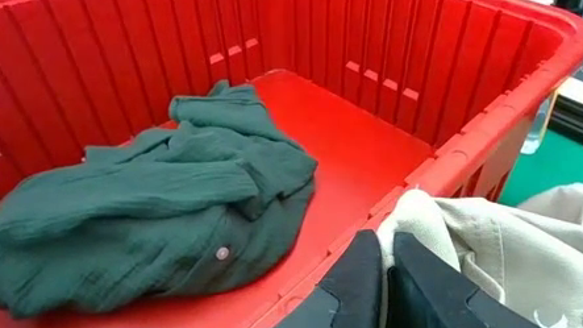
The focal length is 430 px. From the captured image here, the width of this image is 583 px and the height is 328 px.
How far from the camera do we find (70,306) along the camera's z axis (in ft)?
1.21

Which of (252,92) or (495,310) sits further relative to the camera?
(252,92)

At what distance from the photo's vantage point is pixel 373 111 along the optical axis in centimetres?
59.2

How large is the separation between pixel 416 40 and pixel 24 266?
1.458ft

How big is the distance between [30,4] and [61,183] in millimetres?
170

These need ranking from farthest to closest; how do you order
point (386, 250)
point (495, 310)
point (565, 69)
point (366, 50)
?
point (366, 50), point (565, 69), point (386, 250), point (495, 310)

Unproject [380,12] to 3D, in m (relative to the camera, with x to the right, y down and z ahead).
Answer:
(0.109, -0.182, 0.509)

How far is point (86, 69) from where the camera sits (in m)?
0.48

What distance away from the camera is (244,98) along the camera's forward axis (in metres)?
0.57

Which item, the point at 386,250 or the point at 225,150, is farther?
the point at 225,150

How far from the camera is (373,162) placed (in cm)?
52.6

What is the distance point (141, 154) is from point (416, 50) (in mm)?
332

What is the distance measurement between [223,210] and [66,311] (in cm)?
16.5

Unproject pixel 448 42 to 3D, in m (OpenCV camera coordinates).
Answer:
(0.173, -0.134, 0.459)

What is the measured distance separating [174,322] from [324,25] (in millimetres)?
415

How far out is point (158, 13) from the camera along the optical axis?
1.689 feet

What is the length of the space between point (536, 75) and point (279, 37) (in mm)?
429

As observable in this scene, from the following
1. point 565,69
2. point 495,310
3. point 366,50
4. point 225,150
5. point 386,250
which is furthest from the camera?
point 366,50

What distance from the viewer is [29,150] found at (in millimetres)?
481

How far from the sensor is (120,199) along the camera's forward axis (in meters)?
0.37

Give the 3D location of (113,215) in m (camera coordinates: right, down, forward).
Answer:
(-0.147, 0.043, 0.368)

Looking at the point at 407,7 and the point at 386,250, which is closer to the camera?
the point at 386,250

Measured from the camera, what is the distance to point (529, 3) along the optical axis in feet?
1.28
